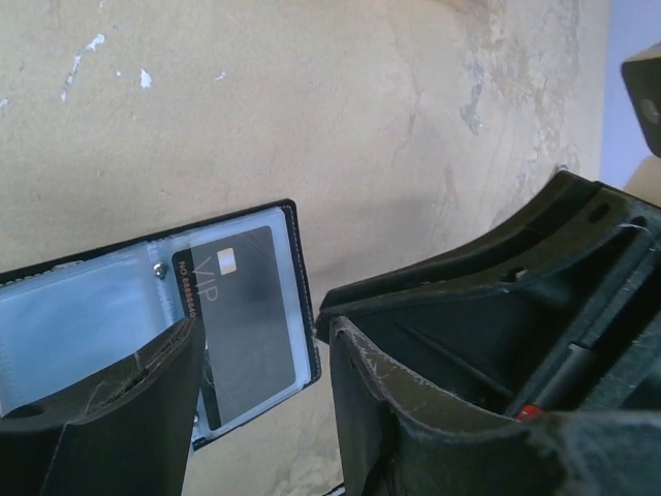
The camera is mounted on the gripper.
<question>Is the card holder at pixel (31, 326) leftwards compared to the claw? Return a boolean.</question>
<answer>true</answer>
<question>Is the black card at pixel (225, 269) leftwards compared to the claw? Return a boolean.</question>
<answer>true</answer>
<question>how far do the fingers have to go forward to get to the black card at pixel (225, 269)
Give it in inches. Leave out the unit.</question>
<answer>1.9</answer>
